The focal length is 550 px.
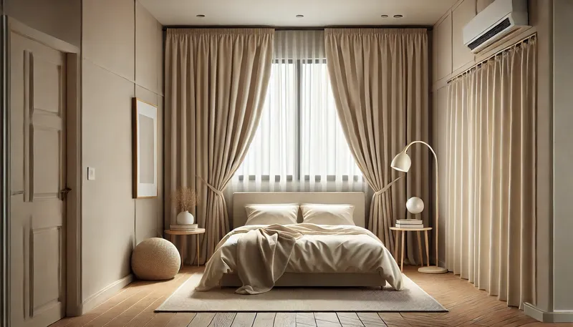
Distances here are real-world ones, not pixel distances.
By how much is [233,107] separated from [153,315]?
3.25 m

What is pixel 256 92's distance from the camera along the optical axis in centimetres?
701

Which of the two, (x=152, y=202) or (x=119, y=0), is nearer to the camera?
(x=119, y=0)

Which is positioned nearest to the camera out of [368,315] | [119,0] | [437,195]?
[368,315]

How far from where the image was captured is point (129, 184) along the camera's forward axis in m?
5.78

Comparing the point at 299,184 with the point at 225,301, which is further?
the point at 299,184

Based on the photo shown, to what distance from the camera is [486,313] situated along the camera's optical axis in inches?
176

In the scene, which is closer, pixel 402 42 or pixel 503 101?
pixel 503 101

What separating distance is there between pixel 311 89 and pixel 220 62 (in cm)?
122

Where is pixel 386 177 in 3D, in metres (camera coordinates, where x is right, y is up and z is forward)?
(1.26, -0.17, 6.99)

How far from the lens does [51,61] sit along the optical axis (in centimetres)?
425

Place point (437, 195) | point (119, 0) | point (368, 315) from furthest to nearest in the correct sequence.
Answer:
point (437, 195), point (119, 0), point (368, 315)

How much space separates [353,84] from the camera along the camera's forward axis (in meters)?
7.02

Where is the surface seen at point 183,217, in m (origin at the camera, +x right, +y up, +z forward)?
(-1.23, -0.64, 6.55)

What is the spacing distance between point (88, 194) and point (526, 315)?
3.69m

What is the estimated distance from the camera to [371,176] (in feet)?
23.0

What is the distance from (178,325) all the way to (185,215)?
259cm

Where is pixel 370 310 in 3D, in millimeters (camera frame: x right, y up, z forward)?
(684, -1193, 4492)

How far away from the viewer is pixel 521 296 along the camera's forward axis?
4434 mm

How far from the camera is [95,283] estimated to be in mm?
4844

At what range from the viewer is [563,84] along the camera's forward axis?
4125 millimetres

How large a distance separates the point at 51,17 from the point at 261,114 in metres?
3.09

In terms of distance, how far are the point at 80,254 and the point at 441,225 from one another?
4165 millimetres
